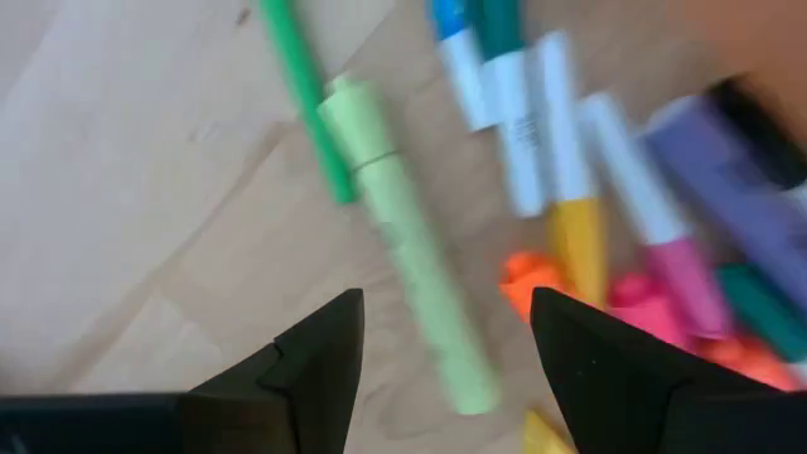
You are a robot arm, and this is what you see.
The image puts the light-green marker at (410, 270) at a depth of 14.9cm.
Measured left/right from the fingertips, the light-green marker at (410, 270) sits 0.9cm left.
